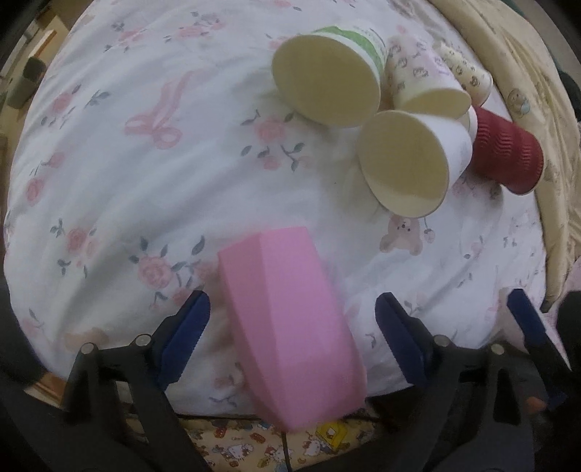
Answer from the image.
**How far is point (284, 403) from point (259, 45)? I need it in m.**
0.236 m.

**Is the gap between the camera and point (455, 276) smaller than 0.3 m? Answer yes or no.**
Yes.

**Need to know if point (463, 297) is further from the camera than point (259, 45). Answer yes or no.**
Yes.

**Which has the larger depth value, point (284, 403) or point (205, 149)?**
Point (205, 149).

